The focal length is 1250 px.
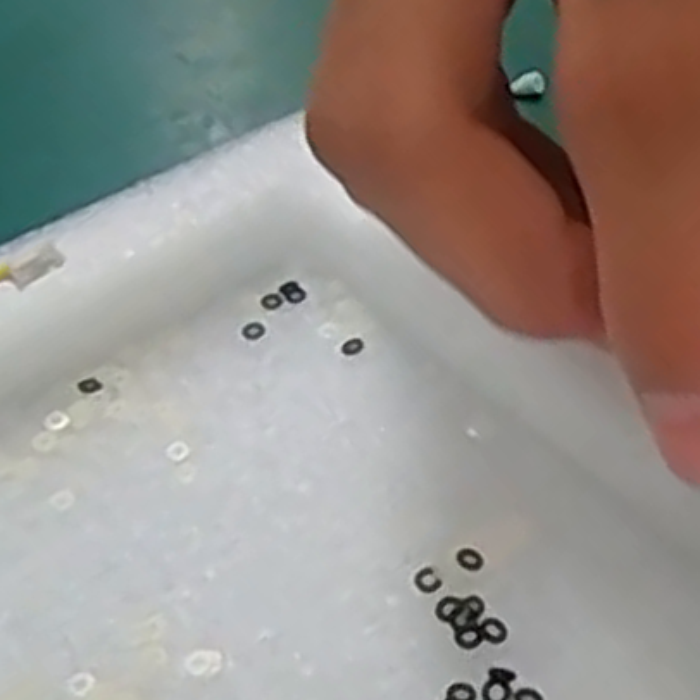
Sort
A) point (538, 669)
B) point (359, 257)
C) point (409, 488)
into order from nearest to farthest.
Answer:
point (538, 669)
point (409, 488)
point (359, 257)

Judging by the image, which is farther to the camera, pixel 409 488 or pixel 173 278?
pixel 173 278

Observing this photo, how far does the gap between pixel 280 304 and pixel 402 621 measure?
6.7 cm

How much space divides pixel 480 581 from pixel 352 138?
0.227 feet

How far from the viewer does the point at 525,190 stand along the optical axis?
142 millimetres

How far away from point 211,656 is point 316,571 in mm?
18

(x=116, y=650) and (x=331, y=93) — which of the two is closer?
(x=331, y=93)

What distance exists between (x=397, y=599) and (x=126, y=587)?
0.037 metres

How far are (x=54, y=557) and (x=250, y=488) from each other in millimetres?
29

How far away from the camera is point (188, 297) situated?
0.712 ft

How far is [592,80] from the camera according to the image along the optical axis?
4.69 inches

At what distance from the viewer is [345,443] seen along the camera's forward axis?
196mm

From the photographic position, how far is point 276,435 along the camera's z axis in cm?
19.8

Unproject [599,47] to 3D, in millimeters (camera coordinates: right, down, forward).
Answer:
(24, -29, 118)

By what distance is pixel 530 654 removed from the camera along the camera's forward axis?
166mm

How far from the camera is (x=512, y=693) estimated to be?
0.530 feet

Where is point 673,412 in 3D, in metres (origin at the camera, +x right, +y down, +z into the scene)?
(0.035, 0.007, 0.134)

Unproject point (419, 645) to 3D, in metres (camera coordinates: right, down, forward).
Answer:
(0.009, 0.038, 0.169)

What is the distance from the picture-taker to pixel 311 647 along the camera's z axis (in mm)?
171

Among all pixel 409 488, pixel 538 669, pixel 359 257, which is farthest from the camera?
pixel 359 257

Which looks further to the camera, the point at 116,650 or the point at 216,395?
the point at 216,395

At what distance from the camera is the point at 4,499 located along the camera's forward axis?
7.57 inches
